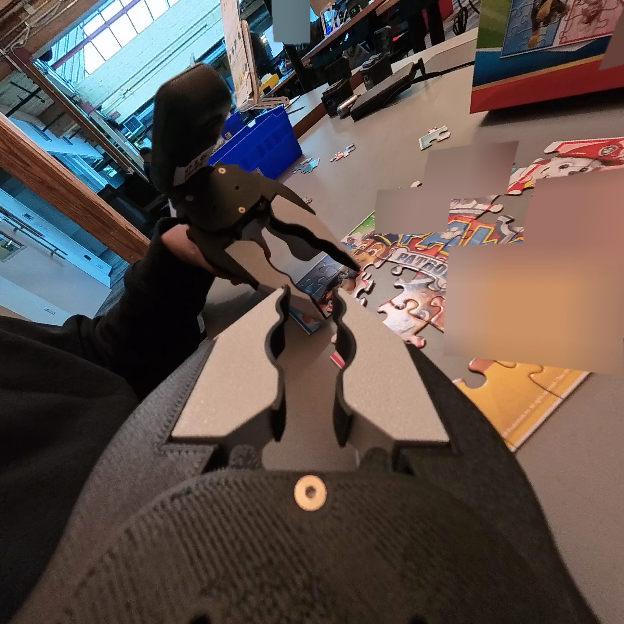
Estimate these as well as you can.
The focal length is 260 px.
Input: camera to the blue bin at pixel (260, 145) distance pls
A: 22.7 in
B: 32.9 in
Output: A
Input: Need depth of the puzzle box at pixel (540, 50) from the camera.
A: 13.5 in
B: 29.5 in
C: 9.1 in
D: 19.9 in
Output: C
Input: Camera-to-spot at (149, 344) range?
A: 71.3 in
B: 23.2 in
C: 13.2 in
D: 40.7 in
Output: C
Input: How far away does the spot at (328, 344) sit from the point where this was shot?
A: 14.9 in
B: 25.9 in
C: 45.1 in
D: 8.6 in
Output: D
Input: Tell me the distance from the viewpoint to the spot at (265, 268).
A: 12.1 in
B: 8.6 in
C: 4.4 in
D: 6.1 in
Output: B
